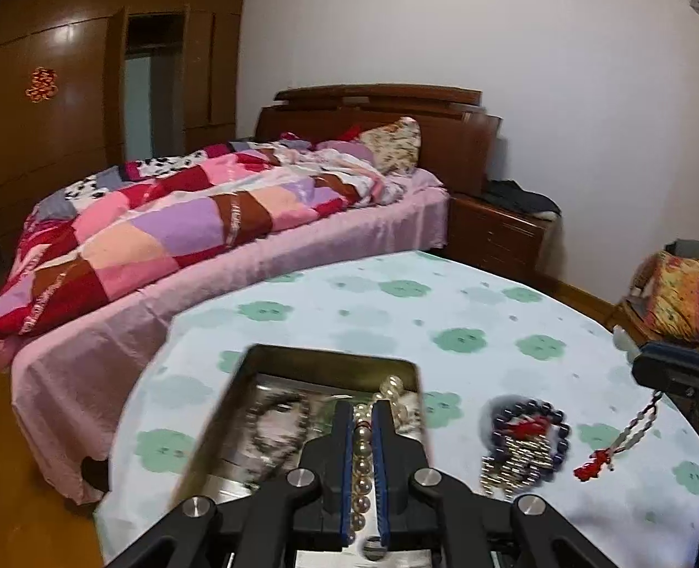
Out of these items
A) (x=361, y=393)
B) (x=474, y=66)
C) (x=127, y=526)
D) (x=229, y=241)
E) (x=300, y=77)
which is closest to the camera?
(x=127, y=526)

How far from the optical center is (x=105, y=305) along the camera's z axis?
2.106 ft

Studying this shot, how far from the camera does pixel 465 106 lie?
1.692 m

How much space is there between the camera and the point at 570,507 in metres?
0.179

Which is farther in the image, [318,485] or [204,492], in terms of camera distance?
[204,492]

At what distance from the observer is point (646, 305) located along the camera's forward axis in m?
0.861

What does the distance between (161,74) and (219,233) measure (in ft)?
10.624

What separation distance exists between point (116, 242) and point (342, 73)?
2.198 meters

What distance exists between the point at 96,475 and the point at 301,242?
0.940 m

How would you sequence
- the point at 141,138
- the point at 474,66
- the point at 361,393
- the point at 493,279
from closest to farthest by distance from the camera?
the point at 361,393, the point at 493,279, the point at 474,66, the point at 141,138

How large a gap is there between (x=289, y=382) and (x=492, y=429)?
18.0cm

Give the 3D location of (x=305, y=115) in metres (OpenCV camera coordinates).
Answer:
(-0.339, -1.289, 2.347)

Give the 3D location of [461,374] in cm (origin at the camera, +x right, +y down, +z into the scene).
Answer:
(11.3, 9.0, 32.1)

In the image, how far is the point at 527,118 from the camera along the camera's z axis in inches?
61.16

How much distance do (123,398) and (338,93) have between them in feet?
7.456

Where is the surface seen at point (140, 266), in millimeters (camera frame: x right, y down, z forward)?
(-510, -56, 720)

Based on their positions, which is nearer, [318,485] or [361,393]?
[318,485]

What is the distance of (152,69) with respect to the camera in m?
2.776

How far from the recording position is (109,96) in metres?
2.029

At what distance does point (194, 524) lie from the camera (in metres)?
0.053

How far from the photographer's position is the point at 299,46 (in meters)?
2.383

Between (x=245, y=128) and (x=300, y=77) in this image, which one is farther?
(x=245, y=128)

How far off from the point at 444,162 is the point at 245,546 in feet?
6.290
